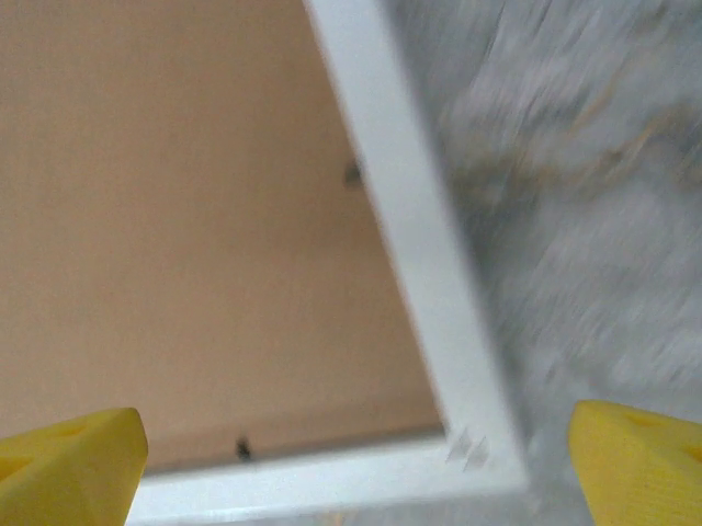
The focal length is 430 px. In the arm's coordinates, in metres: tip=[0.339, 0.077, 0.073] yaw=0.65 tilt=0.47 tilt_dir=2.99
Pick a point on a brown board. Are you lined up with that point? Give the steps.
Brown board: pixel (195, 276)
Going straight down, the gripper lands at: (411, 347)
Offset right in the picture ≈ -0.087 m
Offset up in the picture ≈ 0.023 m
Picture right, in the arm's axes = (cos(yaw), sin(yaw)) = (cos(0.65), sin(0.65)) = (0.796, 0.605)
Picture up, in the arm's axes = (-sin(yaw), cos(yaw)) = (-0.605, 0.796)
Move = offset right × picture right + offset up × picture up = -0.087 × (0.796, 0.605) + 0.023 × (-0.605, 0.796) = (-0.083, -0.034) m
Goal = tip + move = (0.339, 0.077) + (-0.083, -0.034) = (0.256, 0.043) m
Length of the move = √((-0.083)² + (-0.034)²) = 0.090 m
Lined up (within 0.02 m)? 0.090 ≥ 0.02, so no
